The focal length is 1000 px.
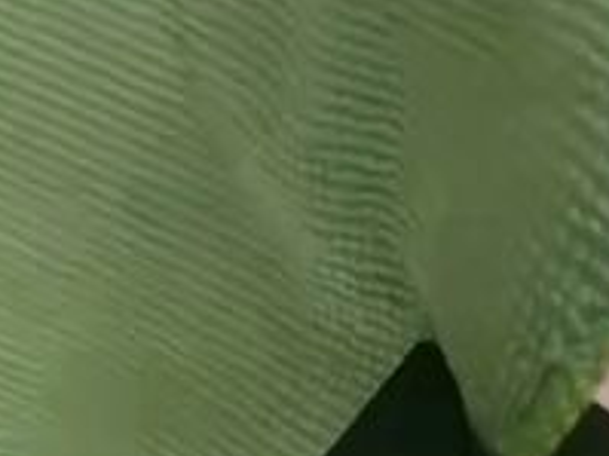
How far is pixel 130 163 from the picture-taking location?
144 mm

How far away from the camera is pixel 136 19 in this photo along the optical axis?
139 millimetres

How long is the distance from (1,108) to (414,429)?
0.082m

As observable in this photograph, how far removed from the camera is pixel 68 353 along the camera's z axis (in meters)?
0.149

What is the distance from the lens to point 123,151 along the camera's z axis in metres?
0.144

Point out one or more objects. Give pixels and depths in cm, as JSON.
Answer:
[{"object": "towel", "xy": [478, 359], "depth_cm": 9.2}]

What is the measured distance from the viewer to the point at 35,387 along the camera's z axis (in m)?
0.149

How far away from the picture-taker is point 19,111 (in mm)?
140

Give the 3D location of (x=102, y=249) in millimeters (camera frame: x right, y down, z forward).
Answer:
(-28, 3, 146)

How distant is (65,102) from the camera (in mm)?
141

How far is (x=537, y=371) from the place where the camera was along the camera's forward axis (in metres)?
0.087

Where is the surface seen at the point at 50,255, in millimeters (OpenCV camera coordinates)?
(-35, 4, 145)
